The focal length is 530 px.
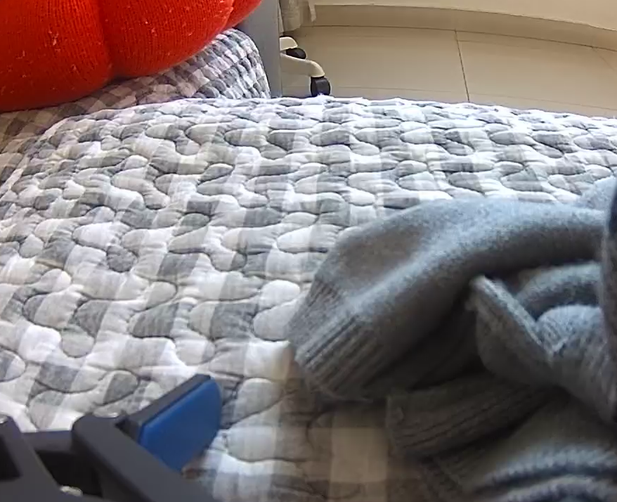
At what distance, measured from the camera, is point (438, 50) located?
172.2cm

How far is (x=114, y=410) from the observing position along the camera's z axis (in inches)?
5.98

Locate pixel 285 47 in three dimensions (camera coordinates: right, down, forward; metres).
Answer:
(-0.086, -0.640, 1.574)

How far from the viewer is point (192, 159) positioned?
27.9cm

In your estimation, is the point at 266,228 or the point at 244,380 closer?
the point at 244,380

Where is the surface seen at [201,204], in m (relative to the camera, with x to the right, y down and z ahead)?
(-0.051, -0.022, 0.244)

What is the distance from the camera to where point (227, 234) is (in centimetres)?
22.2

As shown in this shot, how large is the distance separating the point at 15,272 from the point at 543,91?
1534 mm

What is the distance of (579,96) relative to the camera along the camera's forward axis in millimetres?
1384

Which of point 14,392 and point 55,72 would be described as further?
point 55,72

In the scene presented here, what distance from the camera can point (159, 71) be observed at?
17.37 inches

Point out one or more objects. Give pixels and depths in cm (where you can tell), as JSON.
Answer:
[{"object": "checked quilt", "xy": [114, 214], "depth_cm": 24.4}, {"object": "grey knit sweater", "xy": [535, 283]}]

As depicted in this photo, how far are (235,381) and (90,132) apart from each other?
0.22 meters

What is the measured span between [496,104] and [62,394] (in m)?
1.40

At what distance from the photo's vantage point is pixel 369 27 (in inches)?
77.92

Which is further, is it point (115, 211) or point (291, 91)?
point (291, 91)

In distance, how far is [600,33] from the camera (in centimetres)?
179.5

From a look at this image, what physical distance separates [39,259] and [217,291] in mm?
94
